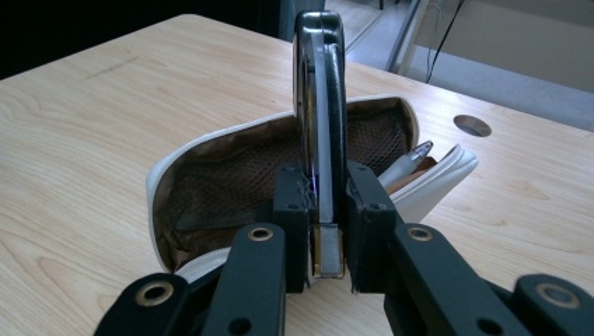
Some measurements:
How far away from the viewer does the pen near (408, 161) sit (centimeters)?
About 18.1 cm.

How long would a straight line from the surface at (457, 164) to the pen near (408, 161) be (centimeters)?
About 2.7 cm apart.

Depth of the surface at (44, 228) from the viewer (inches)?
Close to 9.4 in.

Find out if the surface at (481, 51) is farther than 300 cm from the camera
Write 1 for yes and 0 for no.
0

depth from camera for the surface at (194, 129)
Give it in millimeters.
342 mm from the camera.

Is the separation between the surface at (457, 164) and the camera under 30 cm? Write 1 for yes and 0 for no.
1

